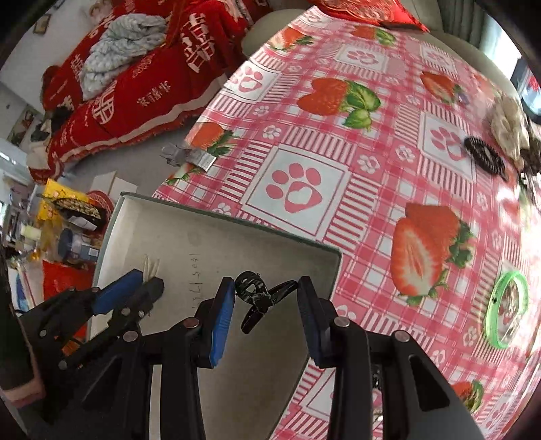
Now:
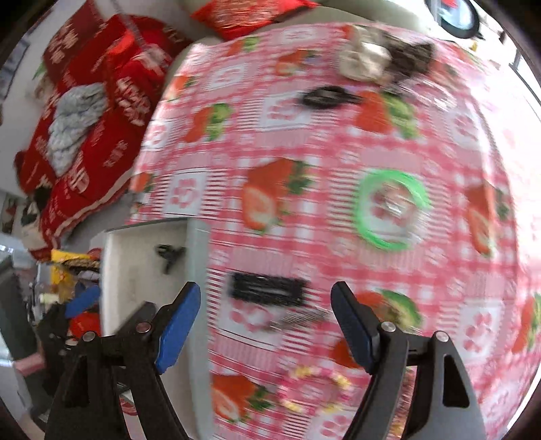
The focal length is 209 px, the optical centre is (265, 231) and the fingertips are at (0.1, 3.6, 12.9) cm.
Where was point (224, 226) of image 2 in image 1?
[362, 273]
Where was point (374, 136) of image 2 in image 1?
[512, 226]
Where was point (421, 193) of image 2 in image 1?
[522, 298]
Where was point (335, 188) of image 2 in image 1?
[483, 271]
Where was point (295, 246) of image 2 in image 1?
[438, 329]
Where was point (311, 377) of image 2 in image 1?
out of view
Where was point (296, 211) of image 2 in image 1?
[451, 286]
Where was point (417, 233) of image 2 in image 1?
[510, 334]
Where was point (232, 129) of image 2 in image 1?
[385, 130]
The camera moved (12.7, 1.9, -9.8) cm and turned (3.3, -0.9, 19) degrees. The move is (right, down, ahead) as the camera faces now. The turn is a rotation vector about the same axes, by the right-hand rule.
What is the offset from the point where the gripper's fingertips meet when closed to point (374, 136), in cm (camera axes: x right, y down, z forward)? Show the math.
In image 1: (512, 226)
Lens distortion: too large to triangulate
Depth by eye ~ 19.1 cm
Right of the camera ~ 12.1 cm
Down from the camera ~ -10.5 cm
Offset = (right, down, depth) - fingertips = (12.1, -10.5, 19.1) - (0.1, 3.6, 12.9) = (12.0, -14.1, 6.2) cm
Between the fingers? no
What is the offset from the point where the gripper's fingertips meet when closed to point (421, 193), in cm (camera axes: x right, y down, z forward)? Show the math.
In image 1: (522, 298)
Lens distortion: too large to triangulate
Depth by eye ~ 16.3 cm
Right of the camera ~ 15.6 cm
Down from the camera ~ -3.8 cm
Offset = (right, down, depth) - fingertips = (15.6, -3.8, 16.3) - (0.1, 3.6, 12.9) = (15.5, -7.4, 3.4) cm
Between the fingers? no
